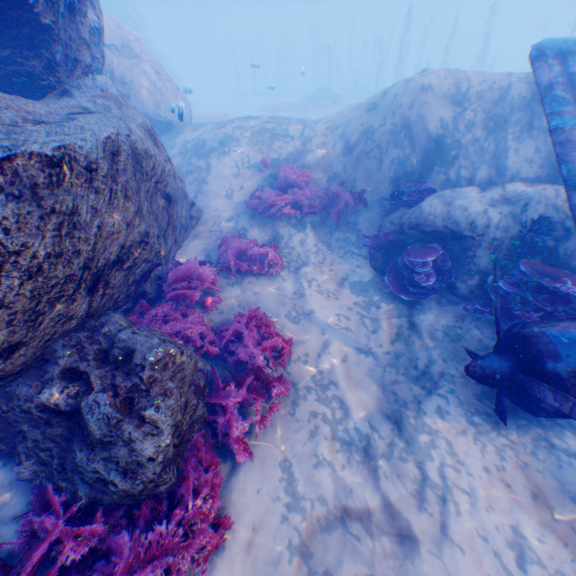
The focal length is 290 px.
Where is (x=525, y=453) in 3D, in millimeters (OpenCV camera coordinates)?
(3397, 2365, 4125)

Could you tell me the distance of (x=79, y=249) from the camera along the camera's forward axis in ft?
10.4

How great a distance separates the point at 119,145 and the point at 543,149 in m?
9.99

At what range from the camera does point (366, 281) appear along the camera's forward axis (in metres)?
7.11

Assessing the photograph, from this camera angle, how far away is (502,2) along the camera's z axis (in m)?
64.7

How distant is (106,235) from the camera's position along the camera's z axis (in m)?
3.59

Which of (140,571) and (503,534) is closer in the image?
(140,571)

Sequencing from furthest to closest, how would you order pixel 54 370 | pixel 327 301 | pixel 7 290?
pixel 327 301 → pixel 54 370 → pixel 7 290

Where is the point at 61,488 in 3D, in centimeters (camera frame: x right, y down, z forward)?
(-245, 217, 312)

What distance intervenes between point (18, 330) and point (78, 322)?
2.31ft

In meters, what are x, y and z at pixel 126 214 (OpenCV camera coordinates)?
(-2.23, -1.01, 3.97)

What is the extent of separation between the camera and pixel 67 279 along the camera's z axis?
3072 millimetres

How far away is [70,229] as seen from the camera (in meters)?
3.09

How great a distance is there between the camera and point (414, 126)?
8.60 meters

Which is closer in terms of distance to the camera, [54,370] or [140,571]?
[140,571]

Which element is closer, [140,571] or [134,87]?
[140,571]

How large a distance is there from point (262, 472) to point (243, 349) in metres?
1.72

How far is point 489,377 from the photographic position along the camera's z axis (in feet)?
14.2

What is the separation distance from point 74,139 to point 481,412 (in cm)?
682

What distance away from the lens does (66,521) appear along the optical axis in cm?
295

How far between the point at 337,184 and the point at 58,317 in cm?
830

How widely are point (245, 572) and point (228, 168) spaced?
394 inches

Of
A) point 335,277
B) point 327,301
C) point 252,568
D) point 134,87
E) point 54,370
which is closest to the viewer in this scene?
point 252,568
